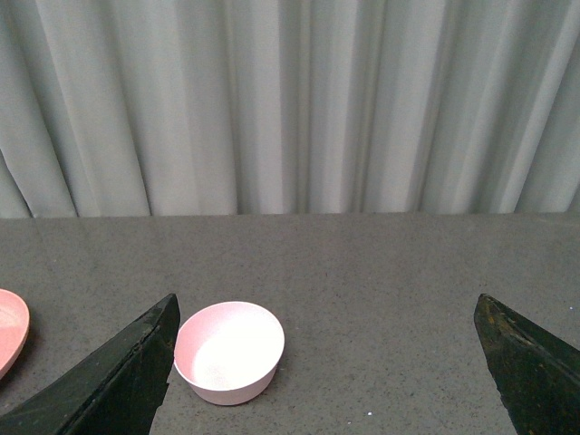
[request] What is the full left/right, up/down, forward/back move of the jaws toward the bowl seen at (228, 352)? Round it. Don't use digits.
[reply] left by eight centimetres, down by twenty-nine centimetres, forward by twenty-two centimetres
